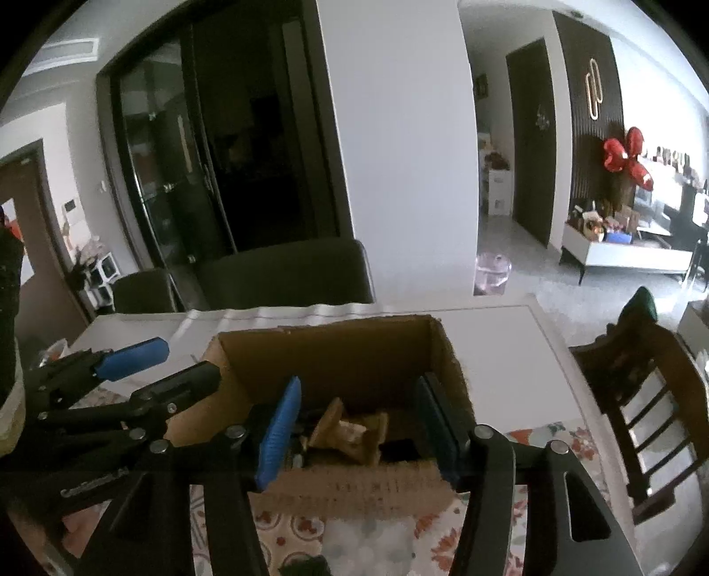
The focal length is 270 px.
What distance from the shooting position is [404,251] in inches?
50.90

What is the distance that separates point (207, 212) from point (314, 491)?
1.626 metres

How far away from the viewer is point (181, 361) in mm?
463

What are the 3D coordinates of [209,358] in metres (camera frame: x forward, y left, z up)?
(0.247, 0.154, -0.055)

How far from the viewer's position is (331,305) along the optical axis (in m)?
0.551

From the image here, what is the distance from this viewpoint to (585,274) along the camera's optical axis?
1626 millimetres

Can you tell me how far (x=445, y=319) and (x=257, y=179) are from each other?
4.298 ft

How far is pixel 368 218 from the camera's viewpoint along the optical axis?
3.977 feet

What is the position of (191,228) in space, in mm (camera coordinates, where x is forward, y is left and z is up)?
(1435, 1050, 481)

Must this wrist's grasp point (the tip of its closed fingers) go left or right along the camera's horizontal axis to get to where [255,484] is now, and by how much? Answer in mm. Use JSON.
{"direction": "left", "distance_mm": 28}

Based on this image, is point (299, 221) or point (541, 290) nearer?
point (299, 221)

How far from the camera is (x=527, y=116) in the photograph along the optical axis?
1.963 meters

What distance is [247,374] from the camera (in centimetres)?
29.4

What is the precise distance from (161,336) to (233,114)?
1223 mm

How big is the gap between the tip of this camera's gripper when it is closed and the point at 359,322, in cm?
13.1

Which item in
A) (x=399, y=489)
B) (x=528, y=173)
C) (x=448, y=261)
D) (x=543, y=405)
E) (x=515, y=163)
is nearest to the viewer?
(x=399, y=489)

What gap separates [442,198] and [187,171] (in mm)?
1403

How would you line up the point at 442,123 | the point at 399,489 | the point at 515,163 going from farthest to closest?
1. the point at 515,163
2. the point at 442,123
3. the point at 399,489

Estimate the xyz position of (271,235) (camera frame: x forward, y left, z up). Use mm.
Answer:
(1497, 509, 402)

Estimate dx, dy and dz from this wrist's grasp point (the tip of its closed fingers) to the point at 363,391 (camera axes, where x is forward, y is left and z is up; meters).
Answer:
(0.173, -0.004, -0.063)

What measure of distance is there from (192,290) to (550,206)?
10.218ft

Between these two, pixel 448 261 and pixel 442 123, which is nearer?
pixel 442 123

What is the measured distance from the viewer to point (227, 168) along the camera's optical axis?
4.085 ft

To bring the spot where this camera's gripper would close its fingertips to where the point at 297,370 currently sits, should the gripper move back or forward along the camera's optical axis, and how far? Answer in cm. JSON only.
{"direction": "forward", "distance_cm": 15.7}

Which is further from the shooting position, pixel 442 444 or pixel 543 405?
pixel 543 405

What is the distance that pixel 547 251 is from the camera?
7.065 ft

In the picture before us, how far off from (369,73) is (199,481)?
1.258 m
